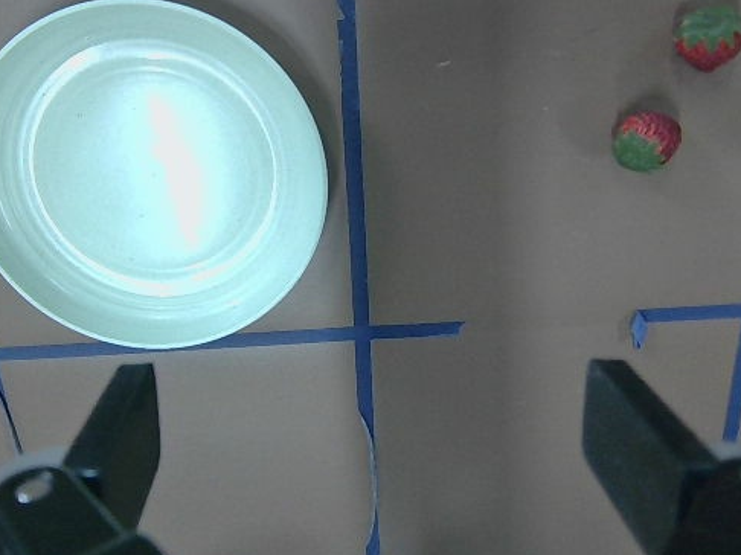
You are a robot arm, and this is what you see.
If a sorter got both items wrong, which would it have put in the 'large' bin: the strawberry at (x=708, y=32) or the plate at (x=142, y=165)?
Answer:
the strawberry
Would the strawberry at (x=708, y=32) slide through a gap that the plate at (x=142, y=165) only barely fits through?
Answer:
yes
